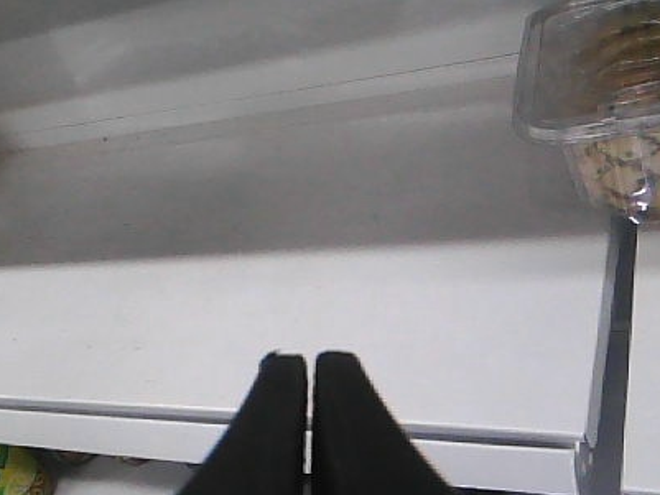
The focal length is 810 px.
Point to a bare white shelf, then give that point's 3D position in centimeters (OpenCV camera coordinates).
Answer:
(195, 286), at (-9.9, 3.0, 59.7)

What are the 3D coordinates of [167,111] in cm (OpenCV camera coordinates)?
(-16.7, -14.0, 82.7)

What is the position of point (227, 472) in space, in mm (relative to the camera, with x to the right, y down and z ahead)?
(-10, 23, 84)

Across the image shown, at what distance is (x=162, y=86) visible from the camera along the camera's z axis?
2.648ft

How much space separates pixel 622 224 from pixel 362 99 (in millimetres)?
300

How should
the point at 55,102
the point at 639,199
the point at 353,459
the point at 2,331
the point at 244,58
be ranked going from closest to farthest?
1. the point at 353,459
2. the point at 639,199
3. the point at 2,331
4. the point at 244,58
5. the point at 55,102

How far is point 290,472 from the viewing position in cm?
8.5

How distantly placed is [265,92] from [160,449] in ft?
1.215

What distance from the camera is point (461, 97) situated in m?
0.660

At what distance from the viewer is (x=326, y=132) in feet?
2.302

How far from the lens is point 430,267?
1.687 feet

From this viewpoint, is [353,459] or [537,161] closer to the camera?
[353,459]

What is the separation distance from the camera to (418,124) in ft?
2.154

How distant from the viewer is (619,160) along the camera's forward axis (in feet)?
1.420

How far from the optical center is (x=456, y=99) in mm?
660

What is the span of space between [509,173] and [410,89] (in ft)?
0.562

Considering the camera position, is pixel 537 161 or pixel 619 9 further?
pixel 537 161

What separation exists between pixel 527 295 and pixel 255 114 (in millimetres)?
398
